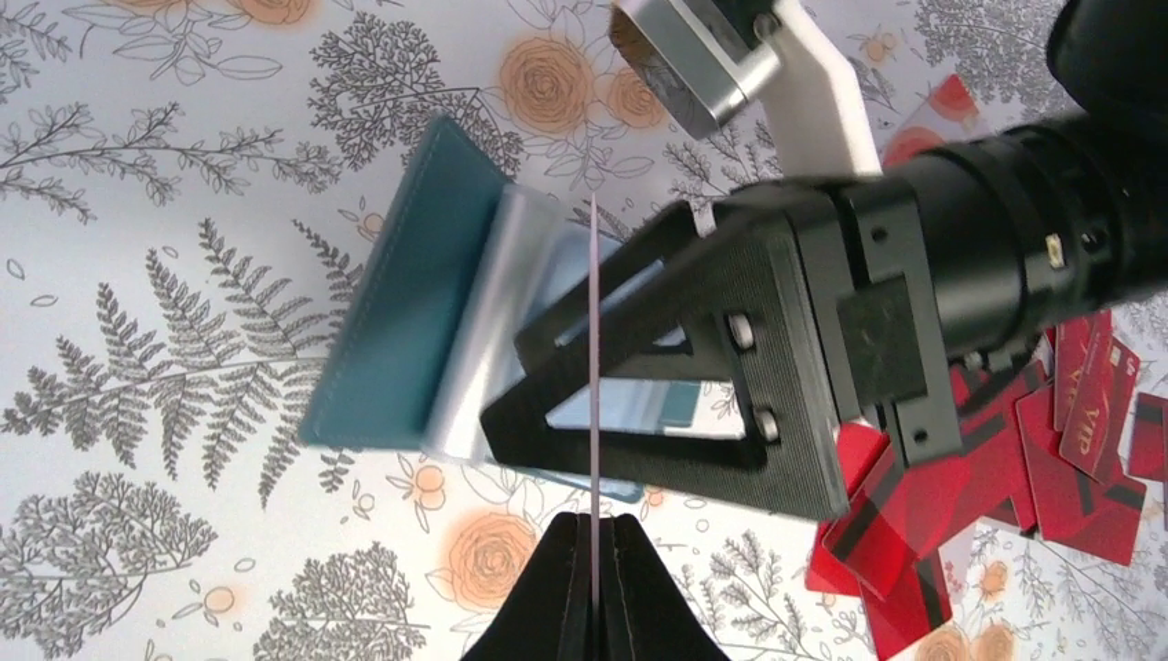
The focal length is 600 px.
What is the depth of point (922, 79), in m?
0.314
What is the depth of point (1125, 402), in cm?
36.5
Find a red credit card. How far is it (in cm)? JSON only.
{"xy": [1084, 433], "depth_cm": 34.8}
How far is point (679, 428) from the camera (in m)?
0.254
